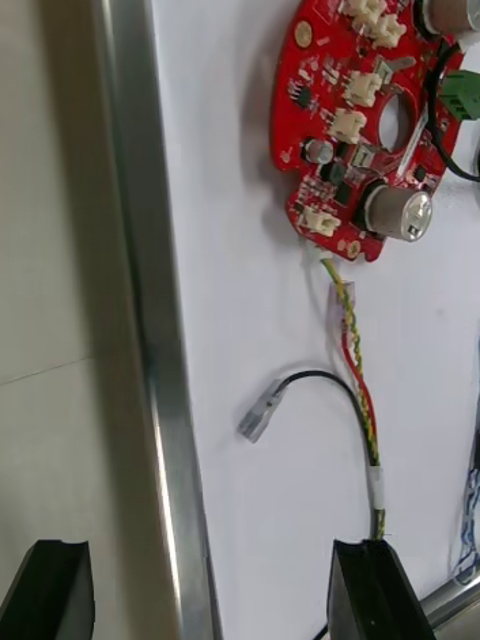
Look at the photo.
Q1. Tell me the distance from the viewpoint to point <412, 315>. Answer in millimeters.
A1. 218 millimeters

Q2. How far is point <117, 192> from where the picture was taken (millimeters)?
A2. 134 millimeters

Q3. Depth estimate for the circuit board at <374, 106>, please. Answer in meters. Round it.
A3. 0.17 meters

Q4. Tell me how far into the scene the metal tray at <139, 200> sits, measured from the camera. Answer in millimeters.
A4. 134 millimeters

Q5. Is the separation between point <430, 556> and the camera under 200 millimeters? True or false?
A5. false

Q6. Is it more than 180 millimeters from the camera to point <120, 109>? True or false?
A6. false

